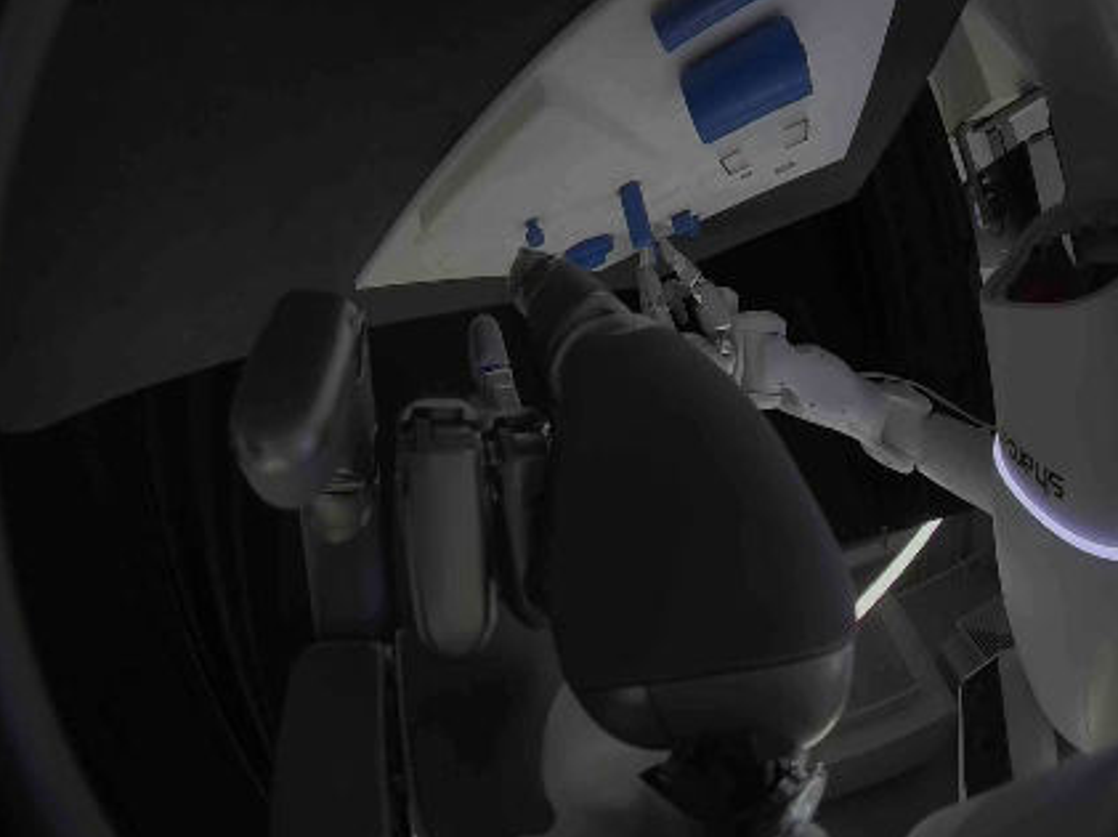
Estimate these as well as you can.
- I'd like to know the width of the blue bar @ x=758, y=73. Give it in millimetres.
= 31
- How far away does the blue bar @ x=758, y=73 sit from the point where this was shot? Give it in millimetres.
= 124
